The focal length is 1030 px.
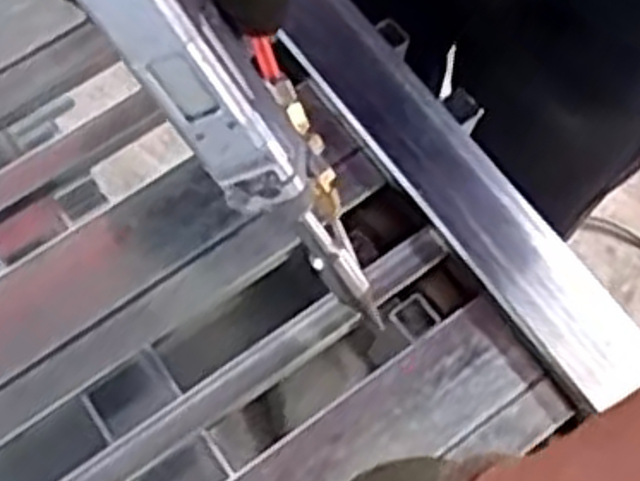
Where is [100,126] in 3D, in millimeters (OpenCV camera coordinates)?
(-126, -65, 580)

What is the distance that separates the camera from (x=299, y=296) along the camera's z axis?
2.082ft

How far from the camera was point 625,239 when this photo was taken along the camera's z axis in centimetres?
147.5

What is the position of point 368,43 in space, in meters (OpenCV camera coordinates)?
(0.027, -0.114, 0.594)

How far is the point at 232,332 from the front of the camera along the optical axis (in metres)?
0.64

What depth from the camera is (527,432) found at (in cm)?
55.5

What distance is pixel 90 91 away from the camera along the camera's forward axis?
0.60 m

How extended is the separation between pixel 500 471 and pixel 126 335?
223mm

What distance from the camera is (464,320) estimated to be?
56.8 cm

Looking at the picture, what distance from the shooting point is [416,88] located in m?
0.60

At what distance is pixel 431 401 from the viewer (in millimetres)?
554

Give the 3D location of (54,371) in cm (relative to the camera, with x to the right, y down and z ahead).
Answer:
(-13.9, 6.8, 53.6)

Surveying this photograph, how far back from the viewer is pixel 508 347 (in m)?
0.57
